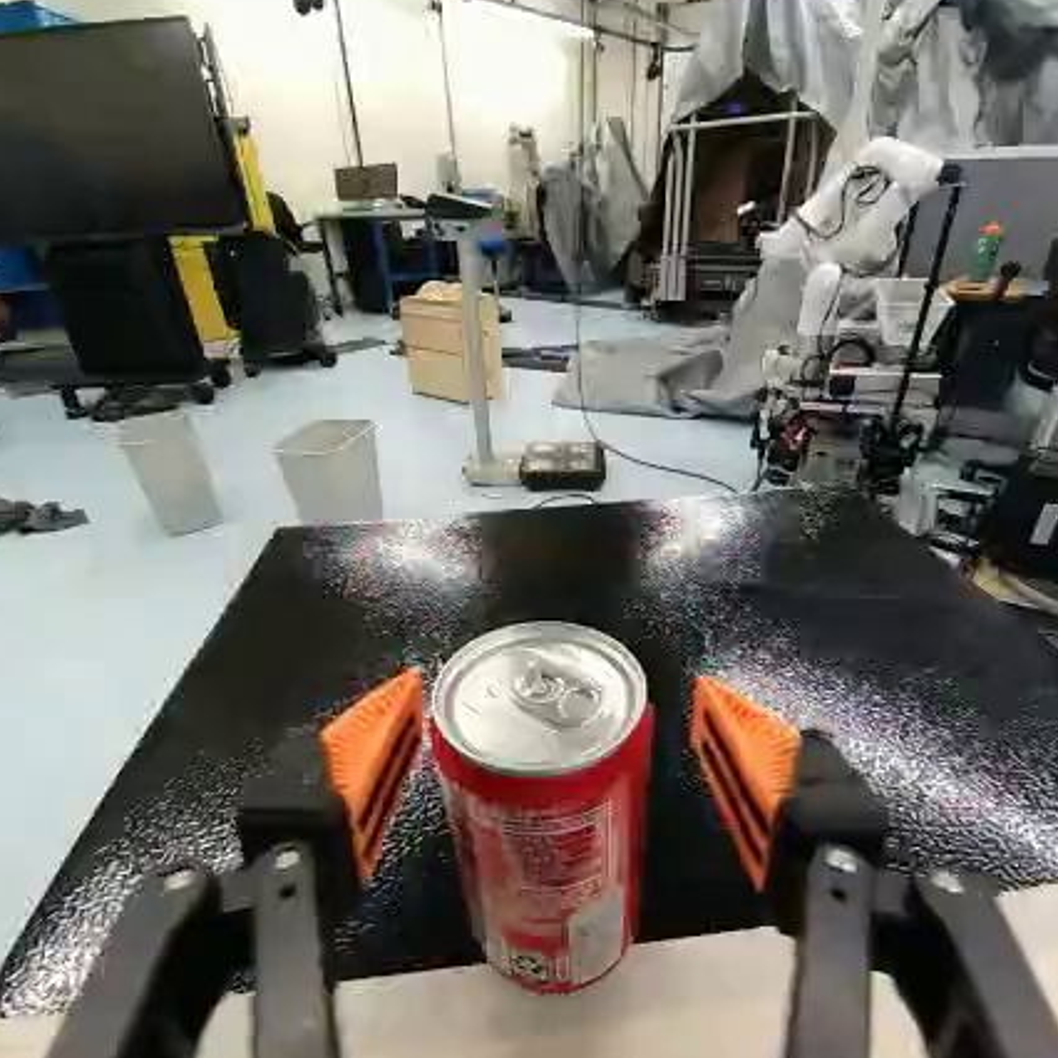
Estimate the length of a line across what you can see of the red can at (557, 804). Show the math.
True size ≈ 5.0 cm
Endpoints: (455, 830), (645, 783)
Size in pixels = √((645 − 455)² + (830 − 783)²) = 196 px
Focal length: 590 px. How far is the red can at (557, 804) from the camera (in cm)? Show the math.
Distance = focal length × true size ÷ size in pixels = 590 × 5.0 ÷ 196 = 15.1 cm
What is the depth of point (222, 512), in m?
2.374
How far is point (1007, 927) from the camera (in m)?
0.103
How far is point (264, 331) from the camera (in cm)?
435.3
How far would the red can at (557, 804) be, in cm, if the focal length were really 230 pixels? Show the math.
Distance = focal length × true size ÷ size in pixels = 230 × 5.0 ÷ 196 = 5.9 cm
